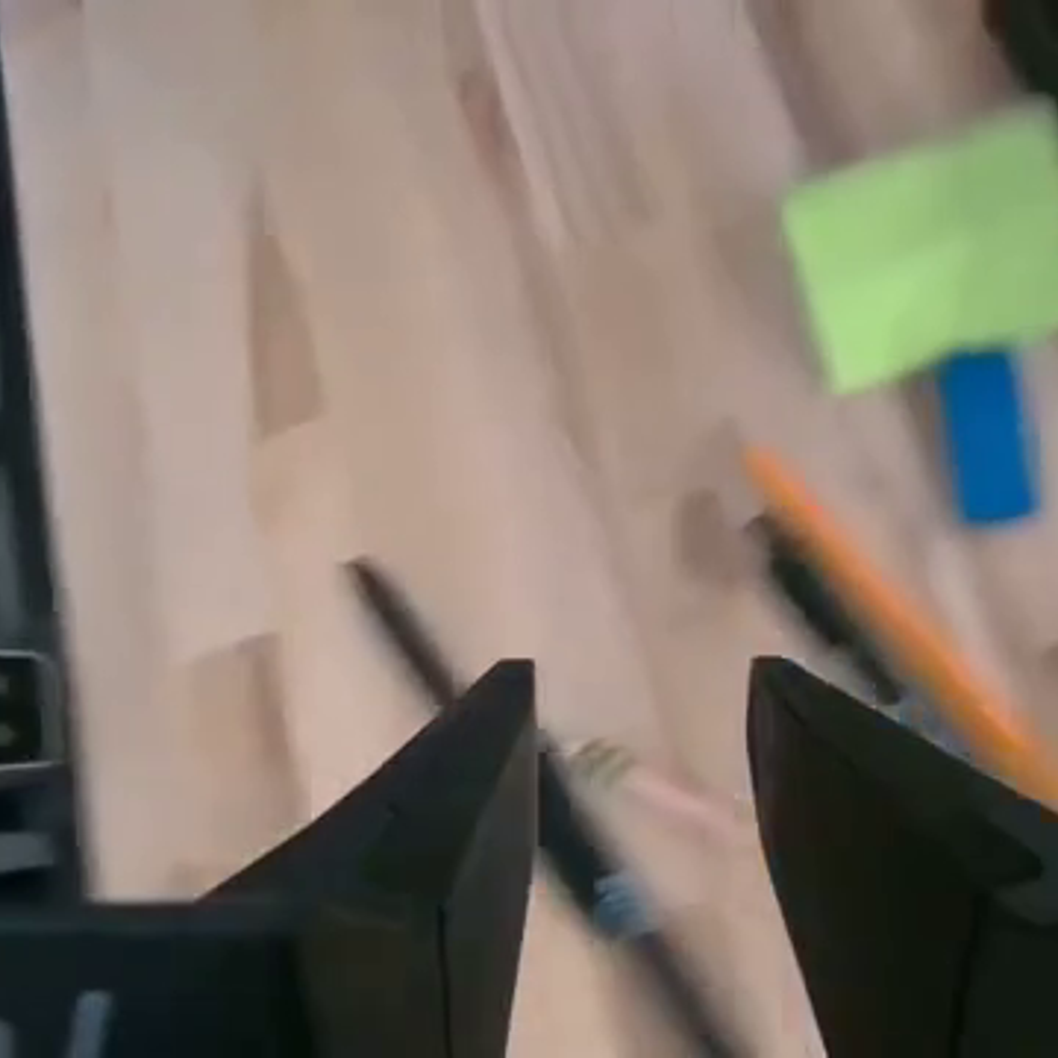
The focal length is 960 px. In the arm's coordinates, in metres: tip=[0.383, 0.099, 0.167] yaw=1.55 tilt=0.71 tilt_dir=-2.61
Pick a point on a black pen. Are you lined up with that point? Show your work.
Black pen: at (615, 906)
Where the gripper would land if it went straight down: (858, 730)
Offset right in the picture ≈ -0.067 m
Offset up in the picture ≈ -0.048 m
Picture right, in the arm's axes = (cos(yaw), sin(yaw)) = (cos(1.55), sin(1.55)) = (0.021, 1.000)
Picture up, in the arm's axes = (-sin(yaw), cos(yaw)) = (-1.000, 0.021)
Move = offset right × picture right + offset up × picture up = -0.067 × (0.021, 1.000) + (-0.048) × (-1.000, 0.021) = (0.047, -0.068) m
Target = tip + move = (0.383, 0.099) + (0.047, -0.068) = (0.430, 0.031) m
Length of the move = √(0.047² + (-0.068)²) = 0.083 m
Lined up (within 0.02 m)? 0.083 ≥ 0.02, so no
